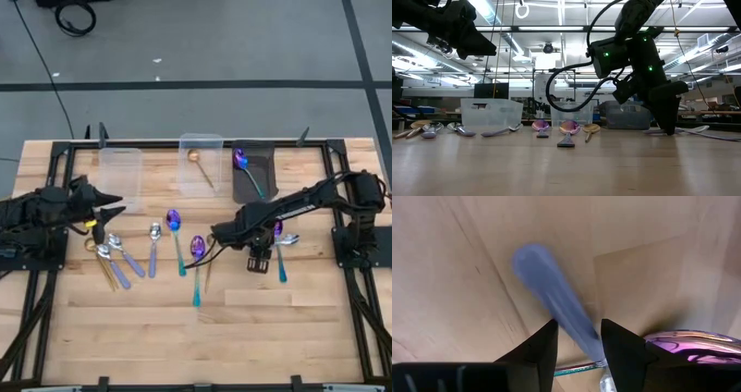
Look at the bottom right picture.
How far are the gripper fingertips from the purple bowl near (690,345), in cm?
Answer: Approximately 5.8 cm
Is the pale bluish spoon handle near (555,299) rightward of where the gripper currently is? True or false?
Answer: False
